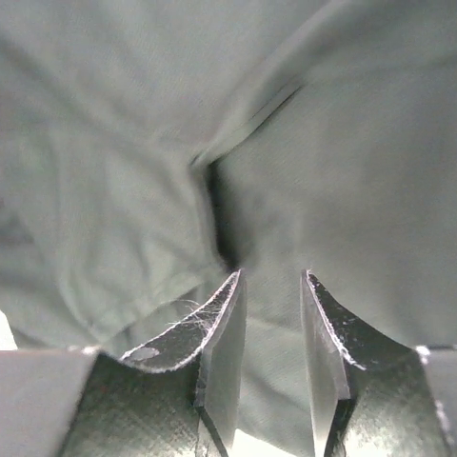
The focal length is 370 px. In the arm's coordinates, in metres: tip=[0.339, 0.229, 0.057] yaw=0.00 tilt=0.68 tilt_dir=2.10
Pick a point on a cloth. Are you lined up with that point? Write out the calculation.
Cloth: pixel (387, 145)
Spot straight below the gripper: (305, 247)
Gap right in the picture ≈ 0.037 m
Gap up in the picture ≈ 0.052 m
Picture right, in the arm's axes = (cos(yaw), sin(yaw)) = (cos(0.00), sin(0.00)) = (1.000, 0.000)
Picture up, in the arm's axes = (-sin(yaw), cos(yaw)) = (0.000, 1.000)
Move = gap right × picture right + gap up × picture up = 0.037 × (1.000, 0.000) + 0.052 × (0.000, 1.000) = (0.037, 0.052) m
Target = tip + move = (0.339, 0.229) + (0.037, 0.052) = (0.376, 0.281) m
Distance to move = √(0.037² + 0.052²) = 0.064 m
Lined up (within 0.02 m)? 0.064 ≥ 0.02, so no
